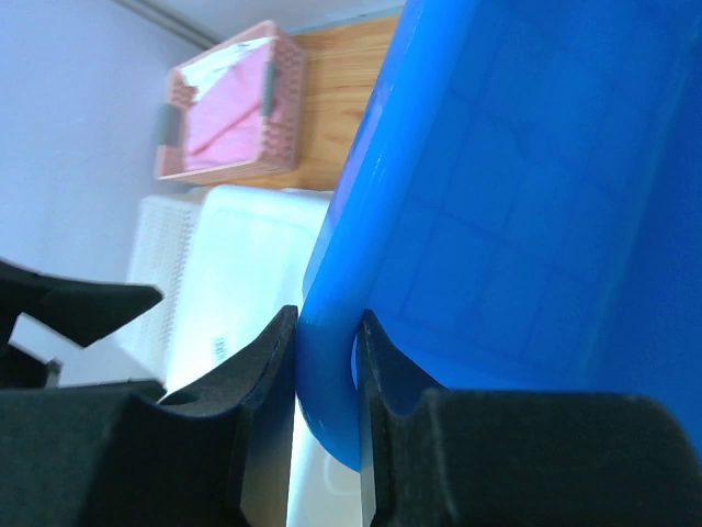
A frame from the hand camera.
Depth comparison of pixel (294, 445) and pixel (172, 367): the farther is pixel (172, 367).
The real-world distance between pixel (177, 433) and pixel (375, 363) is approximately 5.5 centimetres.
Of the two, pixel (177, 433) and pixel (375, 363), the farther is pixel (375, 363).
